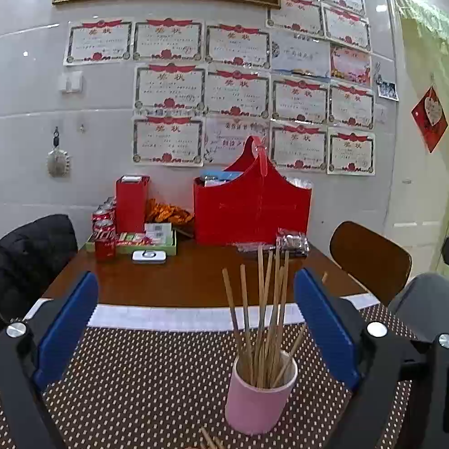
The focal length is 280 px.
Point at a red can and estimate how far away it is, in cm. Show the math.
Location: (105, 234)
Edge pixels: (104, 219), (104, 260)
Span in the image = 260 − 219 = 41 px
Physical span ≈ 12.2 cm
Distance = focal length × physical span / span in the image = 280 × 12.2 / 41 = 83.3 cm
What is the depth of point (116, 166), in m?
1.072
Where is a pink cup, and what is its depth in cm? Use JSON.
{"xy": [254, 410], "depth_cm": 26.1}
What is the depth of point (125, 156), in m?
1.066
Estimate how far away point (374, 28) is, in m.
0.990
